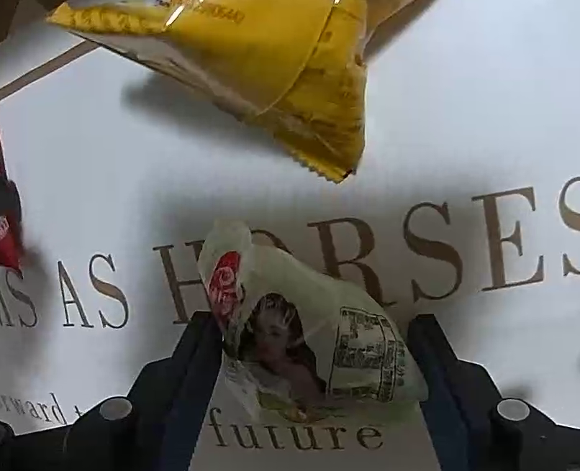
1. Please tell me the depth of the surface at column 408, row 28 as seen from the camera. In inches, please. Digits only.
4
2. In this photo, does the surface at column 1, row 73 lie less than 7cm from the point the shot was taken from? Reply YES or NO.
NO
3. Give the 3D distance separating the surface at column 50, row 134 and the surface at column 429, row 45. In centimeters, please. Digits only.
12
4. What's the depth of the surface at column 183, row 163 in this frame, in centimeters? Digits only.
12
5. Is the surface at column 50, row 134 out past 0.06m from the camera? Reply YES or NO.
YES
